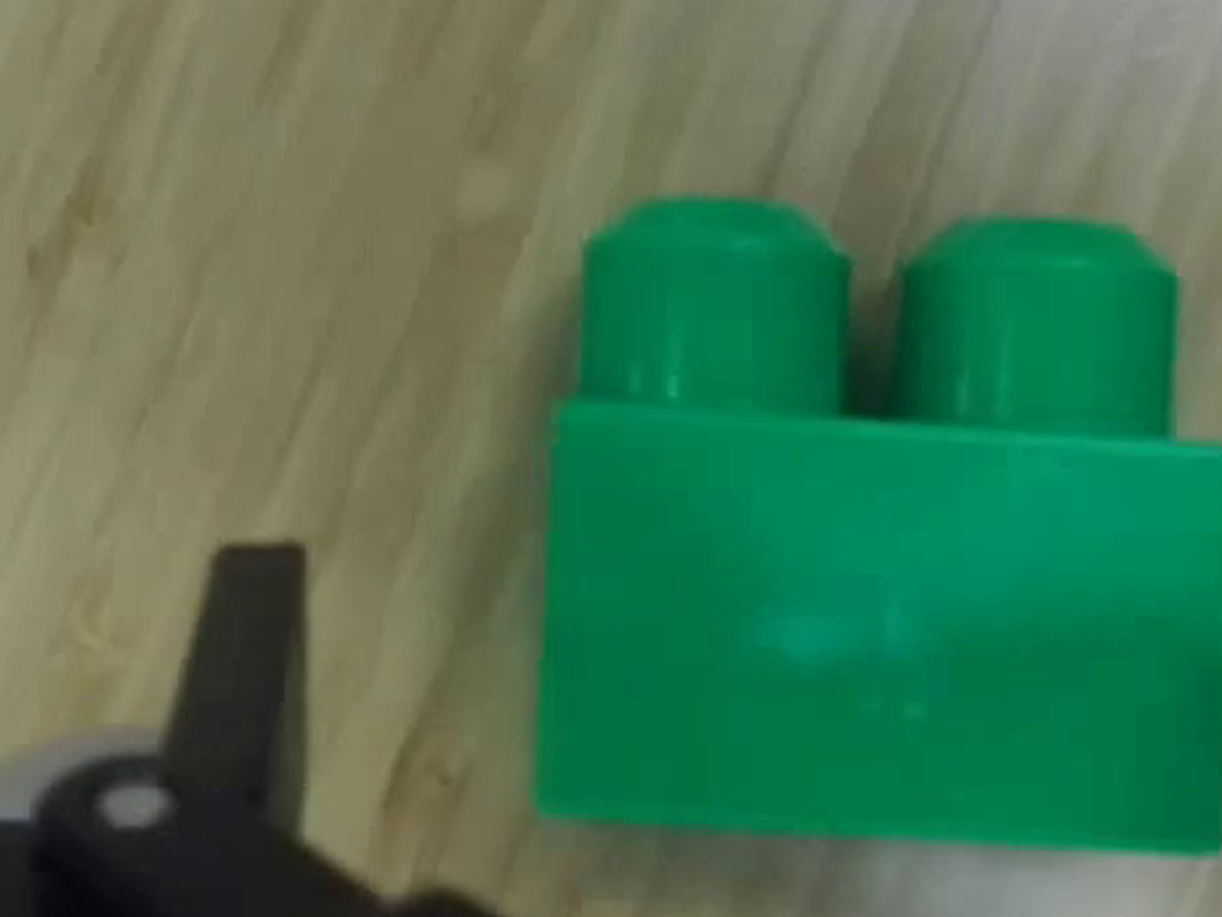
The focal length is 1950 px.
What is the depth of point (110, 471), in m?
0.21
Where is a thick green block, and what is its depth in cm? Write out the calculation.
Pixel: (891, 617)
Edge pixels: (878, 837), (905, 274)
Span in pixels = sqrt((905 - 878)**2 + (837 - 274)**2) = 564 px
Physical span ~ 5.3 cm
Depth = focal length * physical span / span in pixels = 1950 * 5.3 / 564 = 18.3 cm
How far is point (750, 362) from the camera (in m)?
0.18
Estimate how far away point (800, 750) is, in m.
0.17
